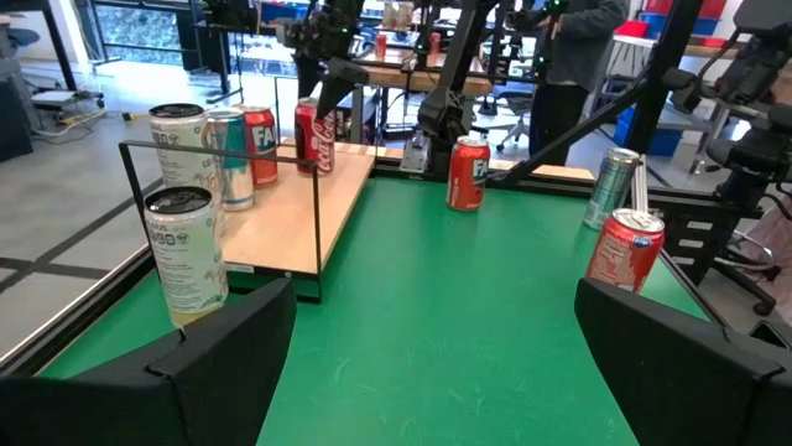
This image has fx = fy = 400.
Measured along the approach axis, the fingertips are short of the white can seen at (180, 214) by 22.1 centimetres.
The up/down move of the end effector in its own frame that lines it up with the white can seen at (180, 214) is 5.0 centimetres down.
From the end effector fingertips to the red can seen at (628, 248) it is 41.7 centimetres.
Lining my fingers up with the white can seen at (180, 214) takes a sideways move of 19.7 centimetres left.
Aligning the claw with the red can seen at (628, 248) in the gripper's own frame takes 24.4 centimetres right and 12.0 centimetres down.
